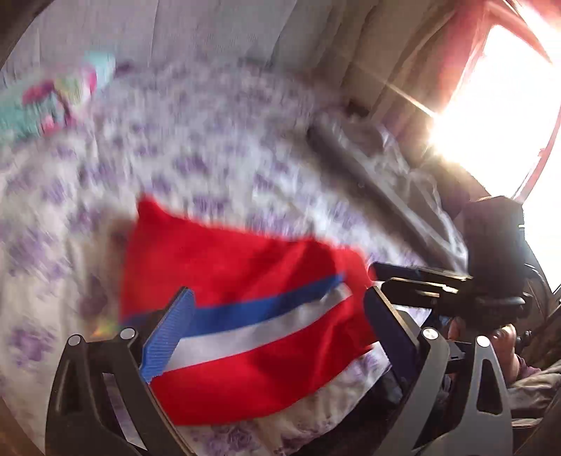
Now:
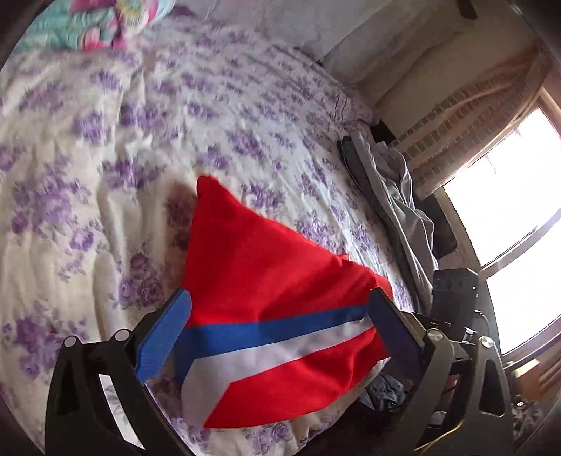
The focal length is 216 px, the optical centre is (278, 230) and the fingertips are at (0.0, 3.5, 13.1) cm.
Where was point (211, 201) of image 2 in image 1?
[143, 221]
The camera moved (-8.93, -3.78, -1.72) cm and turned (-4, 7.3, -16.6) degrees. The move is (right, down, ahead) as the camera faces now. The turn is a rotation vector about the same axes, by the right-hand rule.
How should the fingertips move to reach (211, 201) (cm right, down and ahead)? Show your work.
In image 1: (143, 221)
Lens distortion: too large to triangulate
Depth ≈ 18.4 cm
Right of the camera ≈ -5.9 cm
Down from the camera ≈ -2.5 cm
From the fingertips = (right, down, depth) - fingertips = (-5.9, -2.5, 18.4) - (0.0, 3.5, 13.1) = (-5.9, -6.0, 5.3) cm
Between the fingers? no
